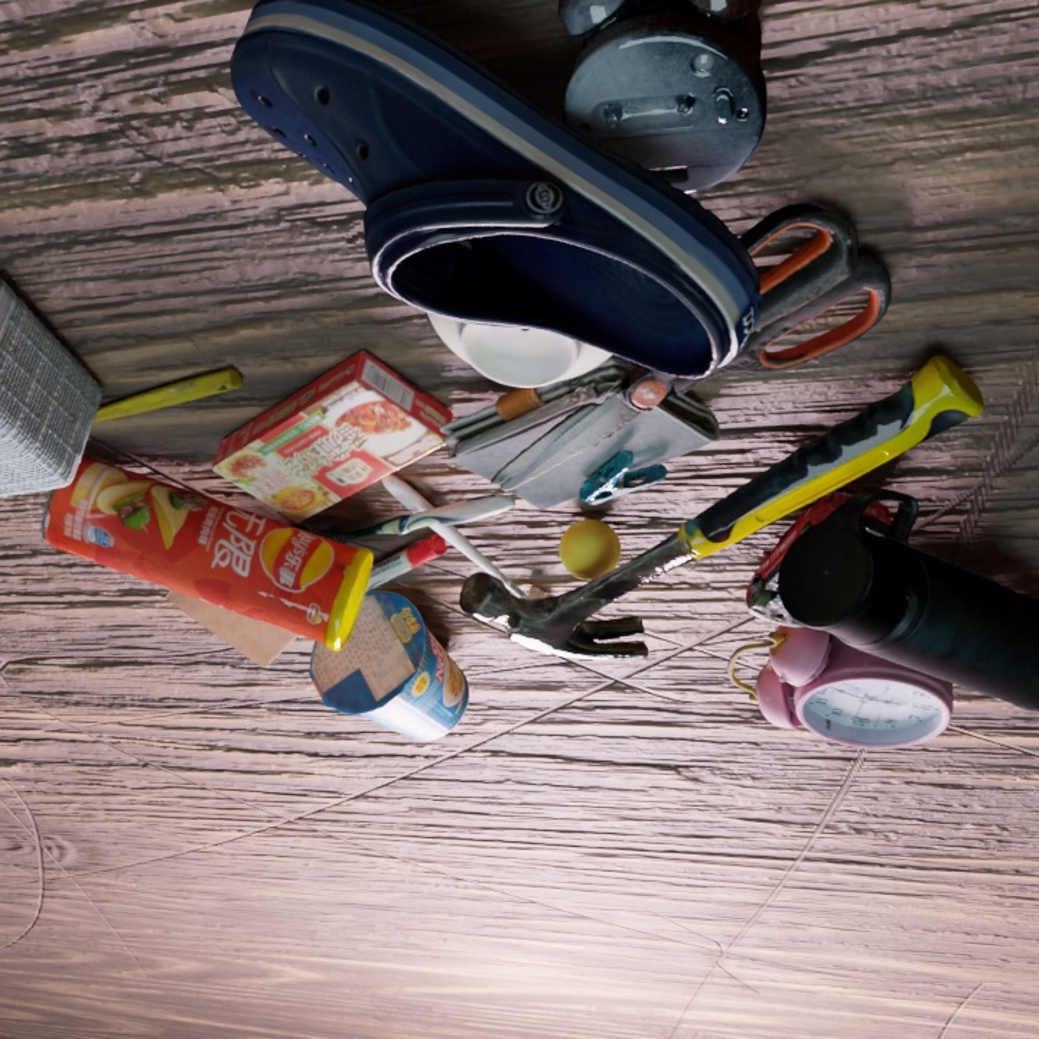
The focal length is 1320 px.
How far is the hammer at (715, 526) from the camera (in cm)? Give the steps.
Edge pixels: (504, 632), (983, 404)
Actual size across the line of sight ≈ 31.3 cm
Apparent size = sqrt((983 - 504)^2 + (632 - 404)^2) = 530 px
Depth = focal length * actual size / apparent size = 1320 * 31.3 / 530 = 78.0 cm
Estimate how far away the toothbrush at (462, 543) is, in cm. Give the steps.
Edge pixels: (387, 491), (523, 590)
Actual size across the line of sight ≈ 11.7 cm
Apparent size = sqrt((523 - 387)^2 + (590 - 491)^2) = 168 px
Depth = focal length * actual size / apparent size = 1320 * 11.7 / 168 = 91.9 cm
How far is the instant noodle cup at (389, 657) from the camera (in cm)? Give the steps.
Edge pixels: (357, 616), (459, 720)
Actual size across the line of sight ≈ 11.3 cm
Apparent size = sqrt((459 - 357)^2 + (720 - 616)^2) = 146 px
Depth = focal length * actual size / apparent size = 1320 * 11.3 / 146 = 102.2 cm
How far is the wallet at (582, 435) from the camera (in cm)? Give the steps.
Edge pixels: (461, 467), (699, 398)
Actual size across the line of sight ≈ 14.4 cm
Apparent size = sqrt((699 - 461)^2 + (467 - 398)^2) = 248 px
Depth = focal length * actual size / apparent size = 1320 * 14.4 / 248 = 76.6 cm
